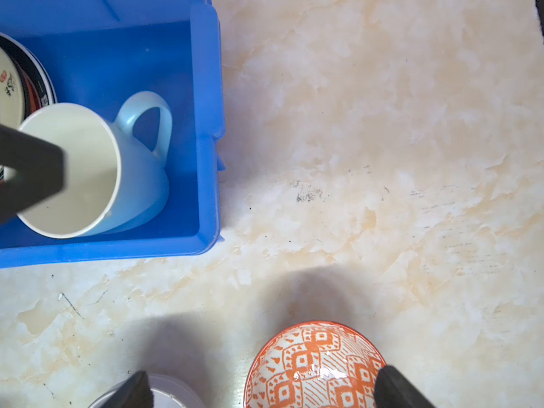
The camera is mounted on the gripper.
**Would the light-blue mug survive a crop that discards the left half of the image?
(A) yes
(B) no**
B

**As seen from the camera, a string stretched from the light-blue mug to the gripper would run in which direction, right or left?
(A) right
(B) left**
A

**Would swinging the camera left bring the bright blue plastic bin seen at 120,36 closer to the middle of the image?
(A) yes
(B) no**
A

